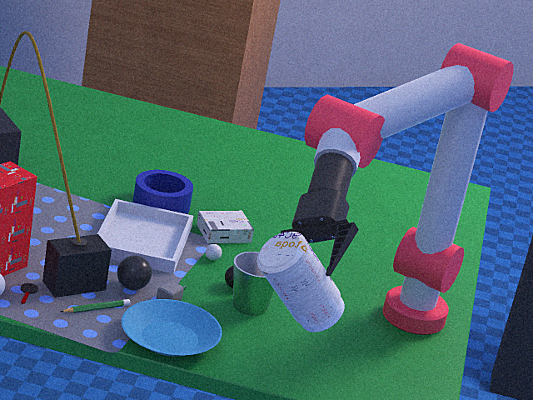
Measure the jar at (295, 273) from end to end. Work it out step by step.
Real size ≈ 14.3 cm
Opposite edges: (271, 237), (330, 325)
Size in pixels = √((330 − 271)² + (325 − 237)²) = 106 px
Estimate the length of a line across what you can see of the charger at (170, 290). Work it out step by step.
Real size ≈ 4.2 cm
Opposite edges: (157, 289), (183, 291)
Size in pixels = √((183 − 157)² + (291 − 289)²) = 26 px
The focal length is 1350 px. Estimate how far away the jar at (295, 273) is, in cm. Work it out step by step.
Depth = focal length × real size ÷ size in pixels = 1350 × 14.3 ÷ 106 = 182.1 cm
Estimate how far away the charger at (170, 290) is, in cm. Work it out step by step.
Depth = focal length × real size ÷ size in pixels = 1350 × 4.2 ÷ 26 = 218.1 cm
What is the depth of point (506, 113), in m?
5.72
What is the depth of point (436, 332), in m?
2.26
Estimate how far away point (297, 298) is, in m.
1.76
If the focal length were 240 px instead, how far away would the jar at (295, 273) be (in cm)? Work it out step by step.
Depth = focal length × real size ÷ size in pixels = 240 × 14.3 ÷ 106 = 32.4 cm
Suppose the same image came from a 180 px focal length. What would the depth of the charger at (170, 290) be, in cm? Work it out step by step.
Depth = focal length × real size ÷ size in pixels = 180 × 4.2 ÷ 26 = 29.1 cm
